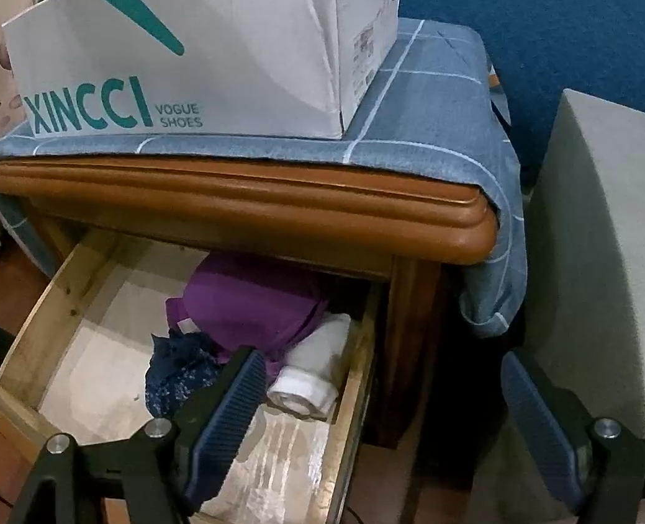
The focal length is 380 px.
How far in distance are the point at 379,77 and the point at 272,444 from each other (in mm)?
311

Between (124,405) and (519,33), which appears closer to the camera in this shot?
(124,405)

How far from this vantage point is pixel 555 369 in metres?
0.236

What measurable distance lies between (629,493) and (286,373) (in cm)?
27.5

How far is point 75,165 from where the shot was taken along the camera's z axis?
21.8 centimetres

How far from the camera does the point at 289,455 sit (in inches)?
11.66

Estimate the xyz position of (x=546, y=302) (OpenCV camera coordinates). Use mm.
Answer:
(198, 39, 298)

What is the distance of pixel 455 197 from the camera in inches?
6.28

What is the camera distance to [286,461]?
11.52 inches

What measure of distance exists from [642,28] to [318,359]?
56.8 centimetres

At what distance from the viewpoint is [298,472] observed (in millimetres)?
285

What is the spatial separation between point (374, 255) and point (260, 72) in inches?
4.82

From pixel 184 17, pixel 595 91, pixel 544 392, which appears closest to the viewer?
pixel 544 392

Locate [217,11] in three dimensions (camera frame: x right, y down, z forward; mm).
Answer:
(-56, -119, 151)

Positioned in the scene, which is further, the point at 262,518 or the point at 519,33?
the point at 519,33

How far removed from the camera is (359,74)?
20.6 centimetres

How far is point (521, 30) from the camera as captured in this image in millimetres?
394
